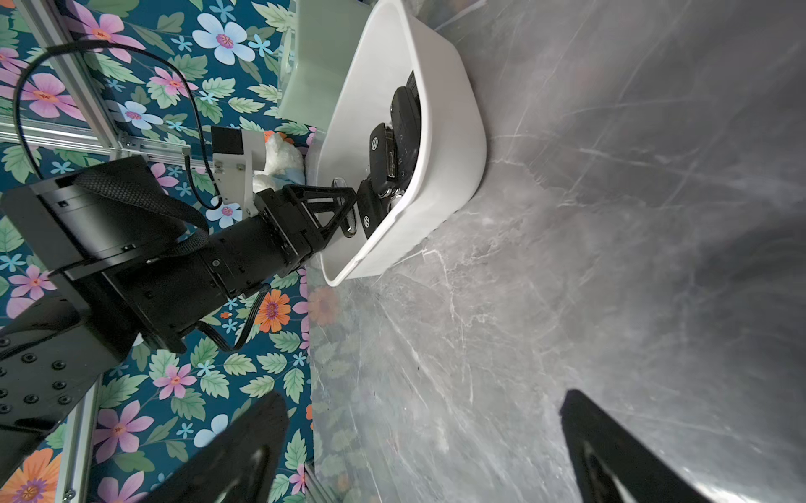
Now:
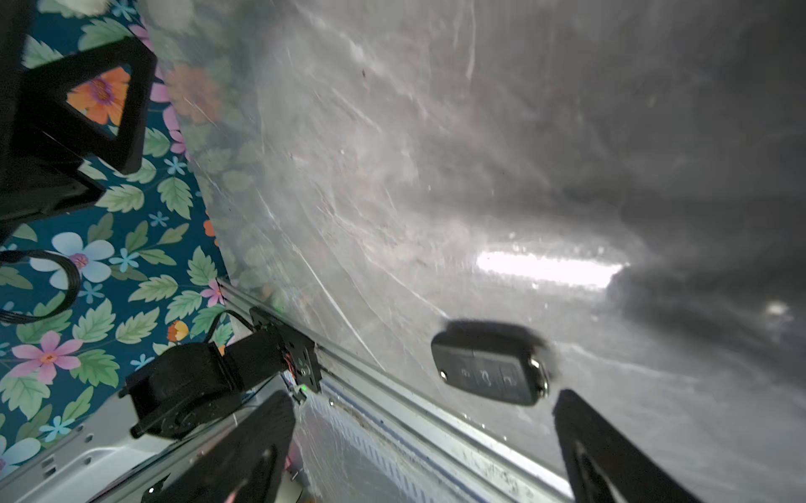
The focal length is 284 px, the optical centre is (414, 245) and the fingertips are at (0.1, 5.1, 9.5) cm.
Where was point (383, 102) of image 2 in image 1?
[428, 390]
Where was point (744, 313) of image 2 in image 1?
out of view
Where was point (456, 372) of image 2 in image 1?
out of view
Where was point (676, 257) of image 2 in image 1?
out of view
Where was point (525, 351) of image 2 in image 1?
out of view
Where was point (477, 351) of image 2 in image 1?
out of view
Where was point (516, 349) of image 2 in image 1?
out of view
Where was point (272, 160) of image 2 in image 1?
[362, 388]
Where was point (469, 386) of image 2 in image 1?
out of view
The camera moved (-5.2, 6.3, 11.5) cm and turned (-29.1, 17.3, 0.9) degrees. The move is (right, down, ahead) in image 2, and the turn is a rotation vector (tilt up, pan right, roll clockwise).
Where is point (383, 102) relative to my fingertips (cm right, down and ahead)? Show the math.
Same point in image 1: (428, 390)
Lens distortion: small, but non-square pixels can throw off triangulation
Depth ≈ 16.6 cm
Right of the camera ≈ -1.9 cm
Down from the camera ≈ -7.8 cm
Offset = (right, down, depth) − fingertips = (-1.9, -7.8, 16.6) − (0.1, 5.1, 9.5) = (-2.0, -12.9, 7.1) cm
Is that point where the fingertips would close? no
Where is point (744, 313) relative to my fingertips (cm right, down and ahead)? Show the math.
Same point in image 1: out of view, so can't triangulate
Depth ≈ 9.2 cm
Right of the camera = (x − centre x) × depth ÷ focal length = (744 − 414) × 9.2 ÷ 284 = 10.7 cm
Down from the camera = (y − centre y) × depth ÷ focal length = (313 − 245) × 9.2 ÷ 284 = 2.2 cm
Offset = (right, down, depth) − fingertips = (10.7, 2.2, 9.2) − (0.1, 5.1, 9.5) = (10.6, -2.9, -0.3) cm
Is that point where the fingertips would close? no
